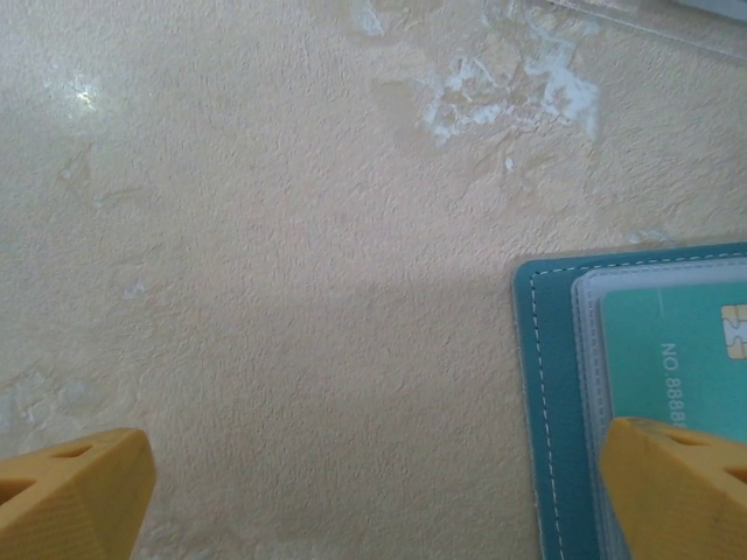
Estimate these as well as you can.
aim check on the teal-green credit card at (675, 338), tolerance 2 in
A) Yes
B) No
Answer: B)
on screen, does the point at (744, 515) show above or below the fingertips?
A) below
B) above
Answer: A)
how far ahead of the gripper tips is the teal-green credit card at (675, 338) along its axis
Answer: 10 mm.
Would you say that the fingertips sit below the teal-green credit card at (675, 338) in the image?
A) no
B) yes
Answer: B)
